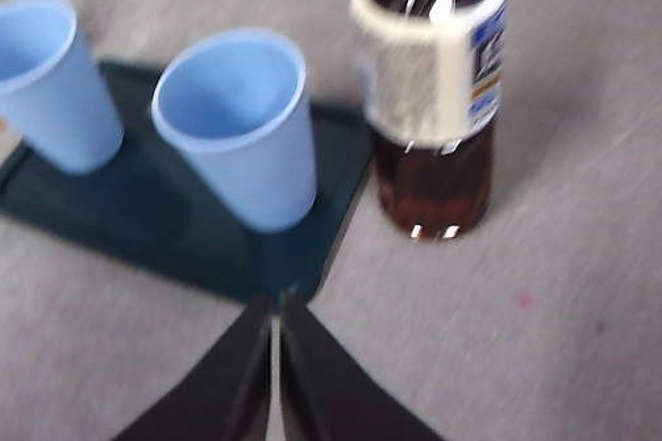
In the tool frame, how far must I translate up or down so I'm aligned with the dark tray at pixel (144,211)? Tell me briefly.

It's 10.2 cm down in the gripper's frame.

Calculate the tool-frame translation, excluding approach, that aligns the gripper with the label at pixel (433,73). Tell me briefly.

It's 6.1 cm right and 2.4 cm up.

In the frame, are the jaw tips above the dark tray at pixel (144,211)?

No.

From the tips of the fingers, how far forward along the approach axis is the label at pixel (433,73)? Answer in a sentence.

In the pointing direction, the distance still to close between the jaws and the label at pixel (433,73) is 12.3 cm.

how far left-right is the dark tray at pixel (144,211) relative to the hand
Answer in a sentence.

To be in line with the dark tray at pixel (144,211), the fingertips should slide 8.9 cm left.

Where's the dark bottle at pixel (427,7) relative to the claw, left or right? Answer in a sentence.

The dark bottle at pixel (427,7) lies to the gripper's right.

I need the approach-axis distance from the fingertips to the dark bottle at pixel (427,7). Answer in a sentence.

The along-axis distance from the fingertips to the dark bottle at pixel (427,7) works out to 11.6 cm.

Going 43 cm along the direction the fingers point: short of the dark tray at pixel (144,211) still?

No.

